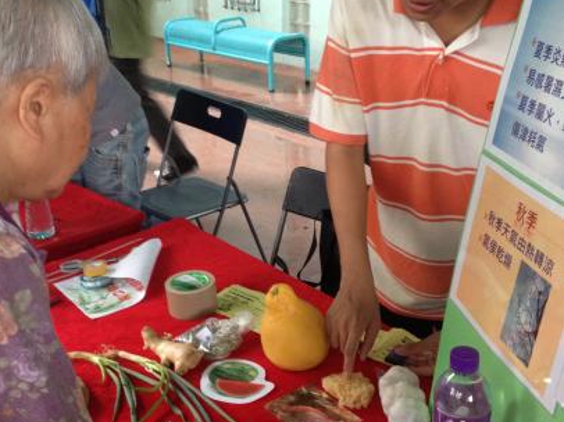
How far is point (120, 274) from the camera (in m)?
1.72
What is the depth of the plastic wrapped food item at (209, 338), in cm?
147.6
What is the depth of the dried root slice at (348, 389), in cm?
129.8
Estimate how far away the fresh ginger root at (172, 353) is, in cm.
140.2
